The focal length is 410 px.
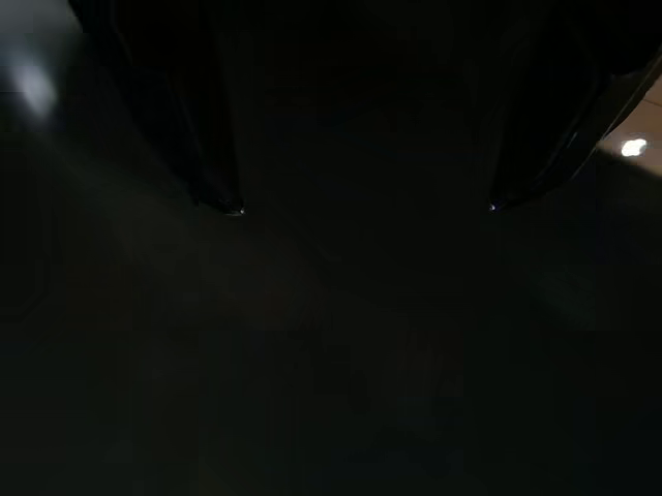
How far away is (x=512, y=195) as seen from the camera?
0.10 meters

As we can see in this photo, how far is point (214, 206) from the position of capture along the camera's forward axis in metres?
0.09

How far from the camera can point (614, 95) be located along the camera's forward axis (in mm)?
67

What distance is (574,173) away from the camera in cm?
8.5

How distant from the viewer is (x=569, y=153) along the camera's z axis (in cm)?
7.9

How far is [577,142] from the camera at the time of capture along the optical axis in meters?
0.08

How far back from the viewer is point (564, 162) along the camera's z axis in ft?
0.27

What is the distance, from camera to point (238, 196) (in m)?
0.09
